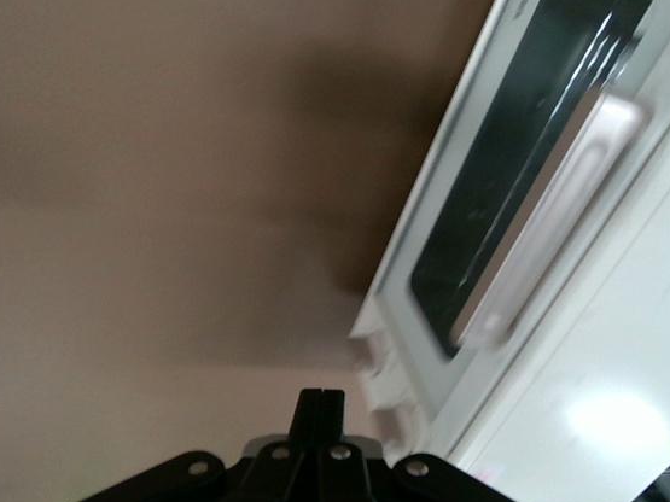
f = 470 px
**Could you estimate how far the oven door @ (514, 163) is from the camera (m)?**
0.260 meters

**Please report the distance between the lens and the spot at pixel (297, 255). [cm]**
41.2 centimeters

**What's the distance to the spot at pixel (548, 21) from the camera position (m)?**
0.254 meters

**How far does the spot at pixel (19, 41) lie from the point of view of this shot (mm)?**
280 millimeters

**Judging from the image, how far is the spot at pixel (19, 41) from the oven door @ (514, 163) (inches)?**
11.7 inches

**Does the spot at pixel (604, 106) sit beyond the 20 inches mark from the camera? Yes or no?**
No

